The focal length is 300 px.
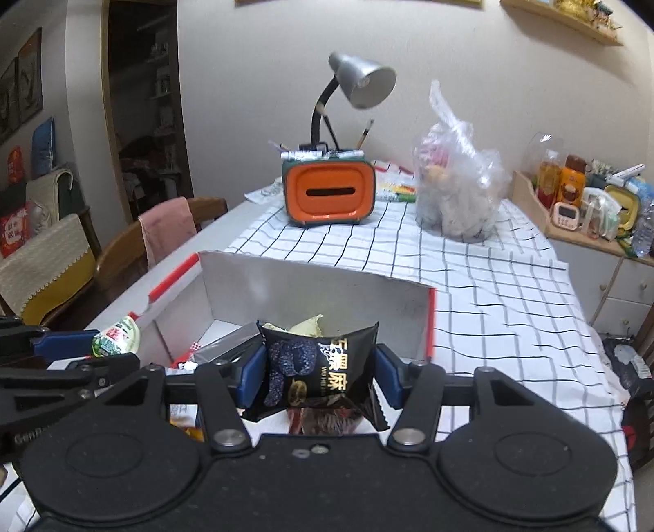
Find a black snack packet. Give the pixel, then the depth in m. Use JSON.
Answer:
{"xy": [319, 370], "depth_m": 0.122}

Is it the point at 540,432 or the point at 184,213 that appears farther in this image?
the point at 184,213

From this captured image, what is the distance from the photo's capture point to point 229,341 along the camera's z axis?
321 millimetres

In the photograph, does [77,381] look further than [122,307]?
No

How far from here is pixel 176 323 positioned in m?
0.324

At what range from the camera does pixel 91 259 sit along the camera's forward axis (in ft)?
4.993

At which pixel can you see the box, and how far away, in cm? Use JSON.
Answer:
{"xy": [172, 278], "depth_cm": 31.0}

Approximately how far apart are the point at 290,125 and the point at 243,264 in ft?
2.612

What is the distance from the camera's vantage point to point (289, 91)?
891 millimetres

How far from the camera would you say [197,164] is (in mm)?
1148

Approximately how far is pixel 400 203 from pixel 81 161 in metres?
1.919

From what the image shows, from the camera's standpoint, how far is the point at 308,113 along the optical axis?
3.010 ft

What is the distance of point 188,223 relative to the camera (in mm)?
755

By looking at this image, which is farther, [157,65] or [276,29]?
[157,65]

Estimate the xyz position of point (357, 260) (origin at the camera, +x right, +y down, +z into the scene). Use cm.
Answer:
(6.3, -3.1, 53.0)

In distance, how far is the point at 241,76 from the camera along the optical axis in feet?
2.941

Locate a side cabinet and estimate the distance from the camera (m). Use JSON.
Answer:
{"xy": [578, 267], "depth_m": 0.503}

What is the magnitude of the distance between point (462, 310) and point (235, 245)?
41.6 centimetres

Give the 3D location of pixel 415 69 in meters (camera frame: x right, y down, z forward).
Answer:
(0.288, -0.642, 0.746)

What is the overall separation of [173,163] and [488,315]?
321.0 centimetres
